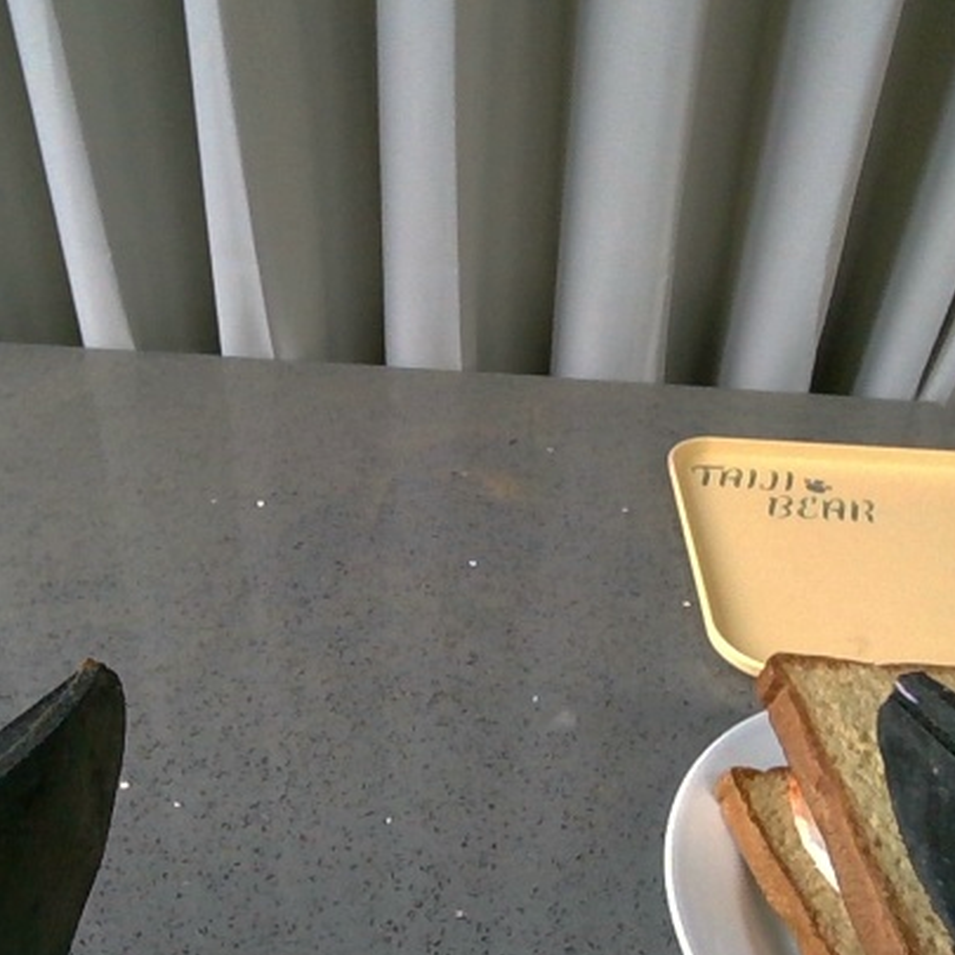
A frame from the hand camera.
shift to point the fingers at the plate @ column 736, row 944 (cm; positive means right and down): [10, 21]
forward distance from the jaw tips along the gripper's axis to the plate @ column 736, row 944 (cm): 11
